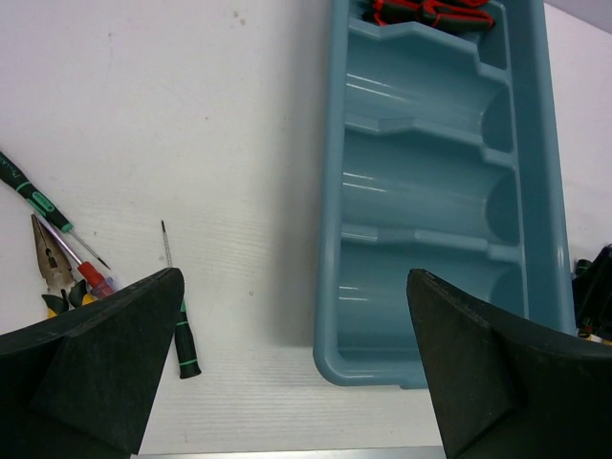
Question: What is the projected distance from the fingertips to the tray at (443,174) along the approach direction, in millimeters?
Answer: Approx. 262 millimeters

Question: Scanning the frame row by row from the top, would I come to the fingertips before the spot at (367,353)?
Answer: Yes

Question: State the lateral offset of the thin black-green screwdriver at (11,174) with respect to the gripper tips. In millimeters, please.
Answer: Left by 241 millimeters

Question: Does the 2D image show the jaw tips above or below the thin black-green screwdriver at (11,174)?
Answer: Below

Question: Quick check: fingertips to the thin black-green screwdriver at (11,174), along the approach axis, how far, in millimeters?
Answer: Approx. 151 millimeters

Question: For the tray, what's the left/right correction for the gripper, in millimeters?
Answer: Right by 170 millimeters

